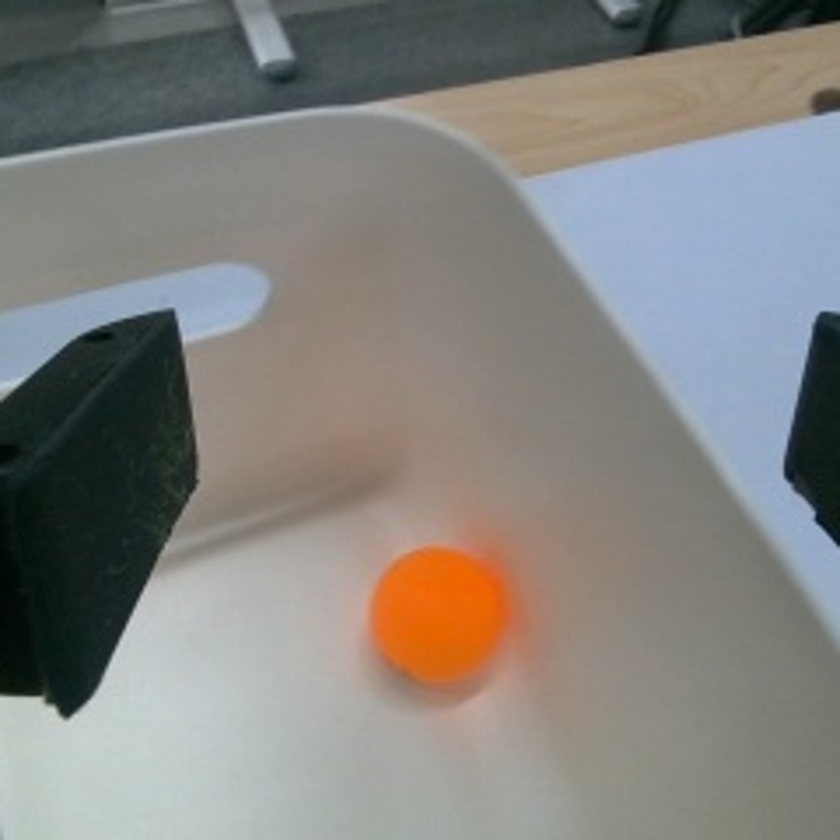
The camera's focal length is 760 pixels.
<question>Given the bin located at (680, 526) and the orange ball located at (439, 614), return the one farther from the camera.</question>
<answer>orange ball</answer>
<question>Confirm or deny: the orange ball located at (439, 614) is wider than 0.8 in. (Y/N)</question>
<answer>Y.</answer>
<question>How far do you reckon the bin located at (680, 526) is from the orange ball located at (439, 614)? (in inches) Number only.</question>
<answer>4.4</answer>
